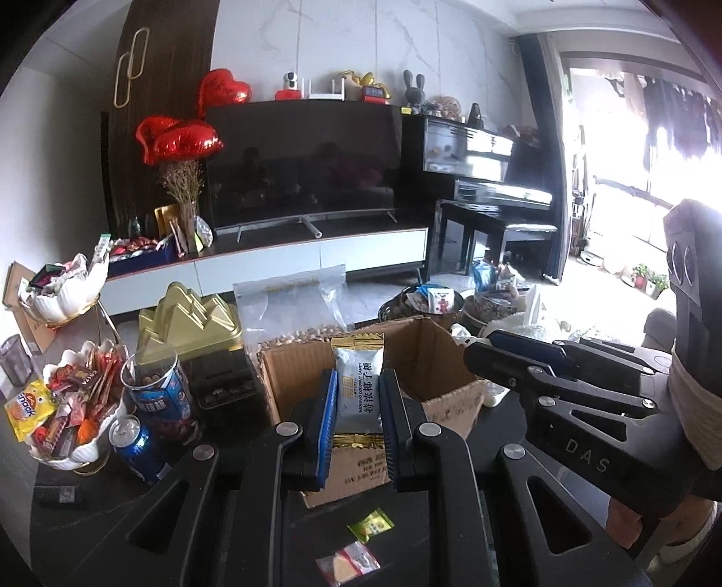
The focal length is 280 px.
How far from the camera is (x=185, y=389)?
32.0 centimetres

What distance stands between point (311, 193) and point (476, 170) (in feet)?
3.879

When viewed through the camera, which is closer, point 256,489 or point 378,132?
point 256,489

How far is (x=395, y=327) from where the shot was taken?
377mm

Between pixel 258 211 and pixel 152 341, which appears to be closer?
pixel 152 341

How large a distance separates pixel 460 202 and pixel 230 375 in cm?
148.2

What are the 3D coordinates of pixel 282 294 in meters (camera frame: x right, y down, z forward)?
(-0.130, -0.021, 0.466)

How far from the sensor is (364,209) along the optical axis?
1.682m

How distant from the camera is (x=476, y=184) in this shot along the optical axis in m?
1.379

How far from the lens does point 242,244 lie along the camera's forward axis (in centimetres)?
130.7

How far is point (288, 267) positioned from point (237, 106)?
95.4 centimetres

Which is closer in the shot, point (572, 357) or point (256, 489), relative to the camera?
point (256, 489)

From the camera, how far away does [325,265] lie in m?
1.443

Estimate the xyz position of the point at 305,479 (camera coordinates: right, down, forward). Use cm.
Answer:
(-1.4, 4.8, 6.5)

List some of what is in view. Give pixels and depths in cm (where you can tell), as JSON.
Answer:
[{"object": "gold tin", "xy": [189, 321], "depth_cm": 38.8}, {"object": "blue can", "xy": [135, 447]}, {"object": "open cardboard box", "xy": [429, 356], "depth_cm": 39.2}, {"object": "blue tube", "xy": [158, 389], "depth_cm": 27.0}]

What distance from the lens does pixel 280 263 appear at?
133.4 cm

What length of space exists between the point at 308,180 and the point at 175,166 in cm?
75.8

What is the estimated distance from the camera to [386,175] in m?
1.620
